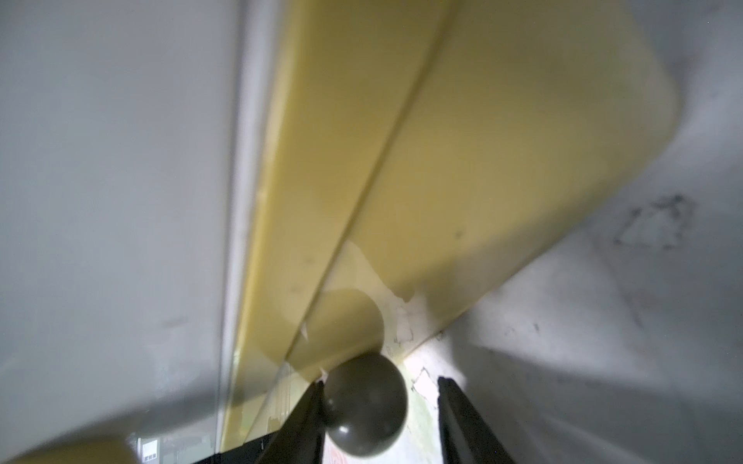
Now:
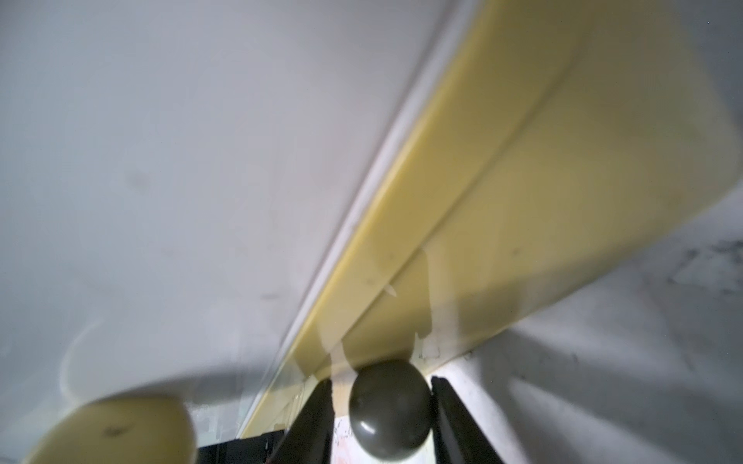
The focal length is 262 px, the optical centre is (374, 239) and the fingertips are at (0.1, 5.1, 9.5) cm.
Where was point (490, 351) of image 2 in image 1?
[459, 329]
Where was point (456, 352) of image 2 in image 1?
[428, 333]
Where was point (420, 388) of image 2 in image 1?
[392, 379]
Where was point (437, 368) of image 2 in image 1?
[412, 351]
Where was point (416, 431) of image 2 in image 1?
[392, 423]
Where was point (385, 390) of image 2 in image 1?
[357, 387]
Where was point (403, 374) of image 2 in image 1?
[374, 368]
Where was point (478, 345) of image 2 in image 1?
[448, 324]
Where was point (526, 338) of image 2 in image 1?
[491, 312]
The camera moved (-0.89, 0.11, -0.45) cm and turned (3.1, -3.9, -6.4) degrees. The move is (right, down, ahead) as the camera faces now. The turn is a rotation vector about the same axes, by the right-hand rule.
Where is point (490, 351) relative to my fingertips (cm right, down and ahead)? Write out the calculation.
Match in image 1: (459, 329)
Lens distortion: small
Without the rotation = (459, 329) rotated by (-3.1, 3.9, 6.4) degrees = (469, 358)
Disparity in x = 469 - 490 = -21 px
Pixels from centre = 469 - 374 = 95 px
Depth = (focal length * move right - pixels from centre * move ahead) / disparity = (262 * (-0.89) - 95 * (-0.45)) / (-21) = (-233.18 - (-42.75)) / (-21) = -190.43 / (-21) = 9.1 cm
Right of the camera: about 4.0 cm
Down from the camera: about 3.6 cm
From the fingertips = (right, down, depth) - fingertips = (4.0, 3.6, 9.1) - (0.1, 5.1, 9.5) = (3.9, -1.5, -0.4) cm
Between the fingers? maybe
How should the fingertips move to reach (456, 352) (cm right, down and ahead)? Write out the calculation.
Match in image 1: (428, 333)
Lens distortion: small
Without the rotation = (428, 333) rotated by (-3.1, 3.9, 6.4) degrees = (436, 358)
Disparity in x = 436 - 456 = -20 px
Pixels from centre = 436 - 374 = 62 px
Depth = (focal length * move right - pixels from centre * move ahead) / disparity = (262 * (-0.89) - 62 * (-0.45)) / (-20) = (-233.18 - (-27.9)) / (-20) = -205.28 / (-20) = 10.3 cm
Right of the camera: about 3.2 cm
Down from the camera: about 4.1 cm
From the fingertips = (right, down, depth) - fingertips = (3.2, 4.1, 10.3) - (0.1, 5.1, 9.5) = (3.1, -1.0, 0.8) cm
Between the fingers? maybe
